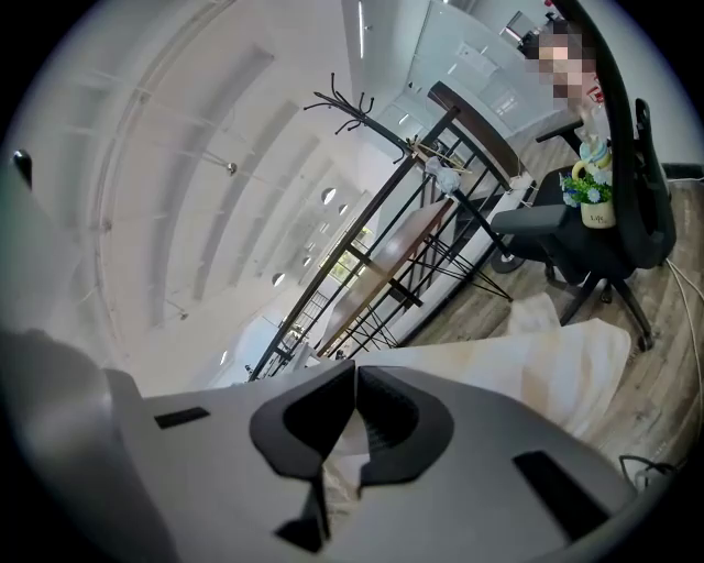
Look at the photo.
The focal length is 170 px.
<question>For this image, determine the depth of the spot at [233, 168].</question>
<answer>173.1 centimeters</answer>
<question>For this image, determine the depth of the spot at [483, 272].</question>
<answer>115.6 centimeters</answer>
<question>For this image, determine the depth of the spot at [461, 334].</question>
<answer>101.3 centimeters</answer>
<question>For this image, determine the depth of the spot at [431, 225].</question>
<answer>65.0 centimeters</answer>
